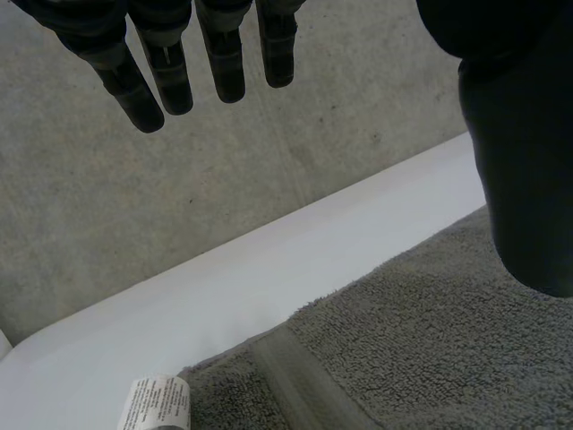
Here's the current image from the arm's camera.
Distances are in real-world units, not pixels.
Pixel (76,83) lies at a distance from pixel (14,252) of about 0.291 m.
From where the picture was taken, pixel (14,252) is about 0.563 m away.
The distance between the lens and pixel (458,117) is 0.862 m.
A string stretched from pixel (136,206) to pixel (348,262) would measure 0.404 m.
